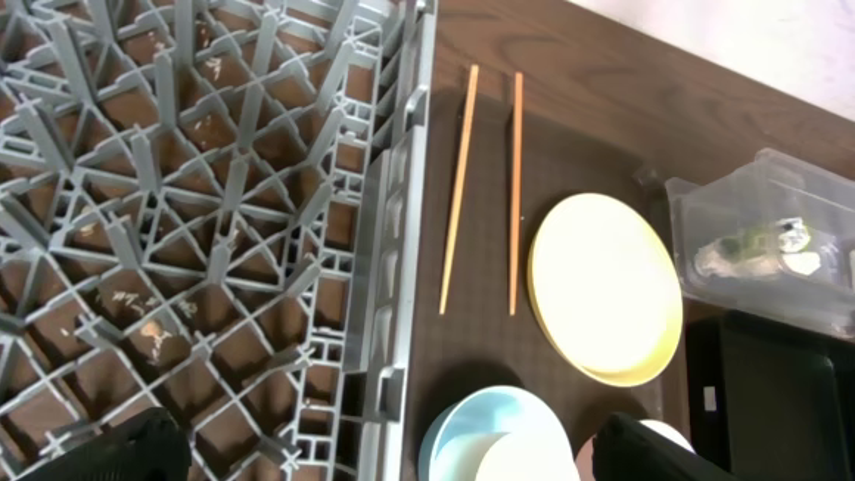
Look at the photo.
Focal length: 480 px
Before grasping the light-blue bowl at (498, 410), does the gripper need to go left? No
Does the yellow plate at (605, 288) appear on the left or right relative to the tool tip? Right!
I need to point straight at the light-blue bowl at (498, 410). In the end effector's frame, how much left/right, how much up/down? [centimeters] Move 8 centimeters right and 18 centimeters down.
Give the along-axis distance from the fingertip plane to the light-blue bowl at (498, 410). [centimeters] Looks like 20 centimeters.
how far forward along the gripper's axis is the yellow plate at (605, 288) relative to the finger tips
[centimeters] Looks like 34 centimeters.
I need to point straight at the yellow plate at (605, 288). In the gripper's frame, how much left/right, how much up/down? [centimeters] It's 21 centimeters right and 15 centimeters down.
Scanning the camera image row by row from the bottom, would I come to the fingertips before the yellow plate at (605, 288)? Yes.
